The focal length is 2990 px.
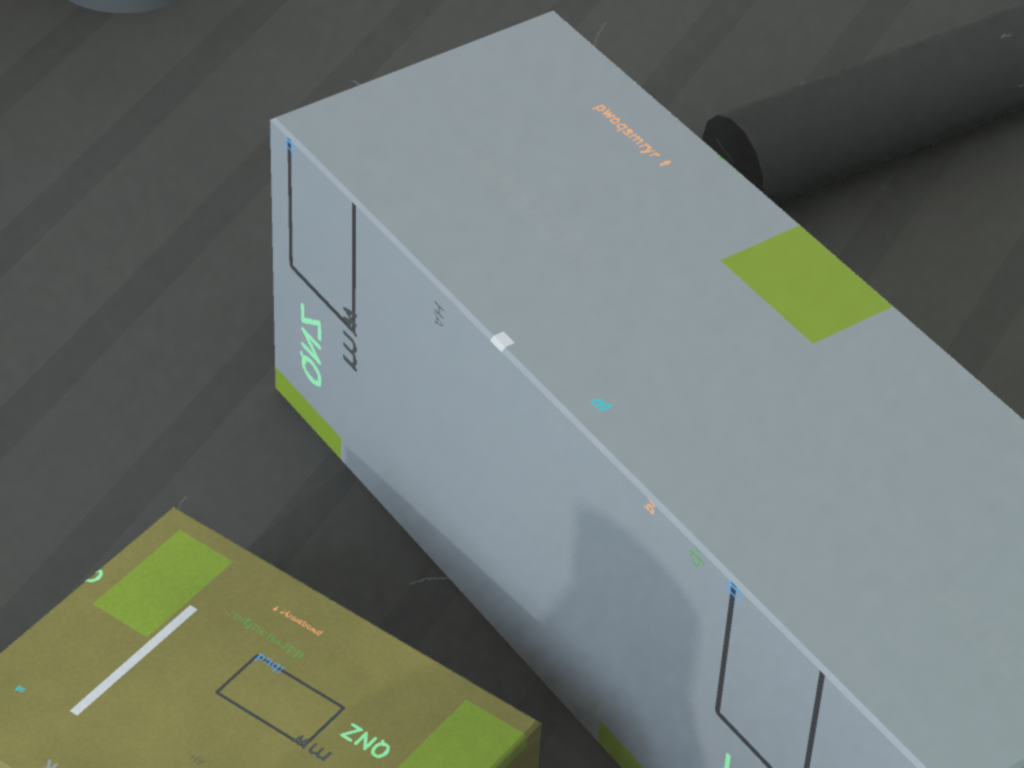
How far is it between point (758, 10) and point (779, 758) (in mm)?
291

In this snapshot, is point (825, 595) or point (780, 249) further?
point (780, 249)

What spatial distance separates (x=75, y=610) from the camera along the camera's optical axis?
570 mm

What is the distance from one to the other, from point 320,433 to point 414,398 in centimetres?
5.3

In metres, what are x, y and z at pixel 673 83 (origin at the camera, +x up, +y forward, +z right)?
(0.075, 0.745, 0.040)

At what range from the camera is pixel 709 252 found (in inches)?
22.87

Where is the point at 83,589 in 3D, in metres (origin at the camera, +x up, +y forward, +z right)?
(-0.039, 0.574, -0.082)

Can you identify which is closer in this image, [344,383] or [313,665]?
[313,665]

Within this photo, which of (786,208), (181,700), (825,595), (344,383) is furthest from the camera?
(786,208)

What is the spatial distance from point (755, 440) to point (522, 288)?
58 mm

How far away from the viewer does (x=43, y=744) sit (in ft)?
1.791

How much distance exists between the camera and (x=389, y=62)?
74.7cm

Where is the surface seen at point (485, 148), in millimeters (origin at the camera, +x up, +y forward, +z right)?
(47, 602, -5)

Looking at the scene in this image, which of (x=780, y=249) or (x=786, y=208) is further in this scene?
(x=786, y=208)

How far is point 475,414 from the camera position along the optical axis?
0.578 metres

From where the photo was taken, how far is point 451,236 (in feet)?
1.907

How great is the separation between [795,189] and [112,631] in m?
0.215

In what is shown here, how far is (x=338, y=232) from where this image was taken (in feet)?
1.968

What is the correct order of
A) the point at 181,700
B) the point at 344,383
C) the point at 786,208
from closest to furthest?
the point at 181,700 → the point at 344,383 → the point at 786,208

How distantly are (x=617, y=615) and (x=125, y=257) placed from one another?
0.184 meters

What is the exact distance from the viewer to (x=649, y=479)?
1.754 ft

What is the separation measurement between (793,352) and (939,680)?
8.3cm

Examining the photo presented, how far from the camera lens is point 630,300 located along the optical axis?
1.869 feet
